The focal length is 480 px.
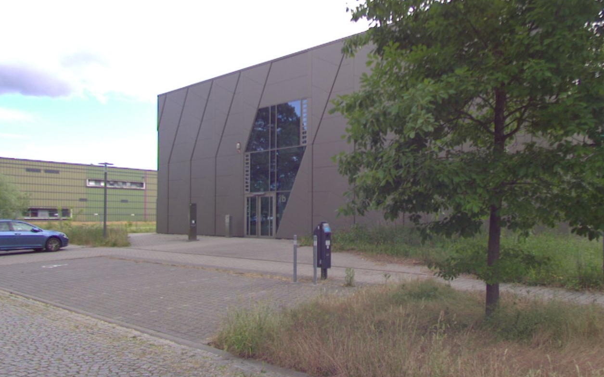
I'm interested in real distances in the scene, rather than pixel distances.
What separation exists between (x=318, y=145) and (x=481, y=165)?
1937cm

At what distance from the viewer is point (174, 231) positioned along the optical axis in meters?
33.5

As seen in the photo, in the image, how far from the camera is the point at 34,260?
722 inches

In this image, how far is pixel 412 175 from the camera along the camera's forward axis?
4.93 m

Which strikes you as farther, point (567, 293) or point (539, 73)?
point (567, 293)

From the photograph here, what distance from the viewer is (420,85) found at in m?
4.37

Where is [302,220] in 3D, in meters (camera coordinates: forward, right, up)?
(25.32, 0.01, -1.68)

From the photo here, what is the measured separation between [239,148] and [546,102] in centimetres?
2435

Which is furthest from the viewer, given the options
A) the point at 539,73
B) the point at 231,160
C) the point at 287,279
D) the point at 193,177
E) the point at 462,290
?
the point at 193,177

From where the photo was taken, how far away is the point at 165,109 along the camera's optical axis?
1376 inches

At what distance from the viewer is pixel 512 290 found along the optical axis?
932cm

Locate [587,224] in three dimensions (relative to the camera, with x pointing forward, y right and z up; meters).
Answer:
(6.47, 3.94, -0.48)

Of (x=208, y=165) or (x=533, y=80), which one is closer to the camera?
(x=533, y=80)

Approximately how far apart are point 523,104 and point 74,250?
21.8 m

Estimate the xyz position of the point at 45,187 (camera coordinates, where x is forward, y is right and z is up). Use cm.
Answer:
(8040, -4192, 14)

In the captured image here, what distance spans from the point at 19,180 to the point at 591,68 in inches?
3429

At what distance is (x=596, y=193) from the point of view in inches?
233

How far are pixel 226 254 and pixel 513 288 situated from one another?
11.7 metres

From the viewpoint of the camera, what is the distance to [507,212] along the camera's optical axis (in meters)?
5.83

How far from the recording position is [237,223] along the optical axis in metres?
29.0

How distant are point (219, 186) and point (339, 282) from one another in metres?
20.2

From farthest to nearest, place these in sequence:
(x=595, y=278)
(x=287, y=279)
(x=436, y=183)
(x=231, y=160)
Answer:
(x=231, y=160), (x=287, y=279), (x=595, y=278), (x=436, y=183)

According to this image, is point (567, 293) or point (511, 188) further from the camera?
point (567, 293)
